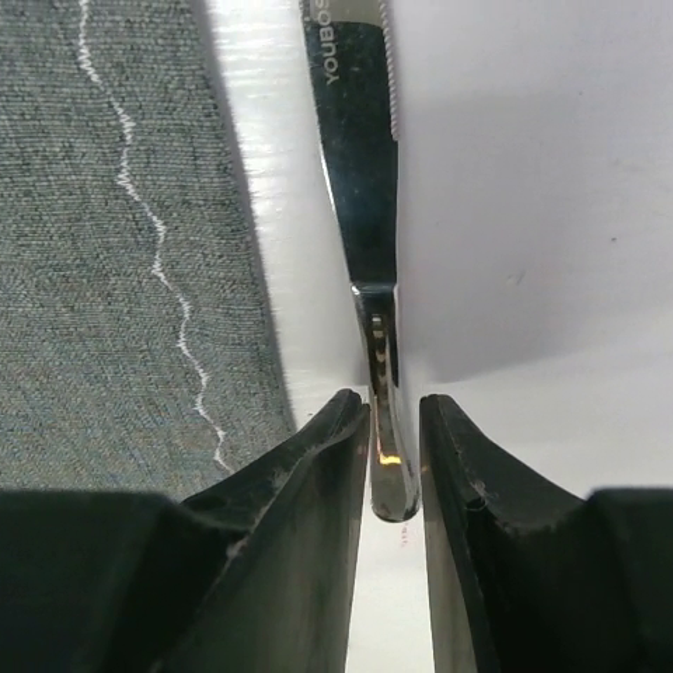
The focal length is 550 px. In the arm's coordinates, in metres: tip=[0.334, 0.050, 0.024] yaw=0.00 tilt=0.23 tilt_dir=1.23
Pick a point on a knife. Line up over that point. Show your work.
Knife: at (347, 31)
Going straight down, the gripper lands at: (391, 385)
Offset right in the picture ≈ -0.007 m
Offset up in the picture ≈ 0.088 m
Picture right, in the arm's axes = (cos(yaw), sin(yaw)) = (cos(0.00), sin(0.00)) = (1.000, 0.000)
Picture up, in the arm's axes = (-sin(yaw), cos(yaw)) = (0.000, 1.000)
Move = offset right * picture right + offset up * picture up = -0.007 * (1.000, 0.000) + 0.088 * (0.000, 1.000) = (-0.007, 0.088) m
Target = tip + move = (0.334, 0.050) + (-0.007, 0.088) = (0.327, 0.138) m
Length of the move = sqrt((-0.007)^2 + 0.088^2) = 0.088 m
Lined up before the move (within 0.02 m)? 0.088 >= 0.02, so no
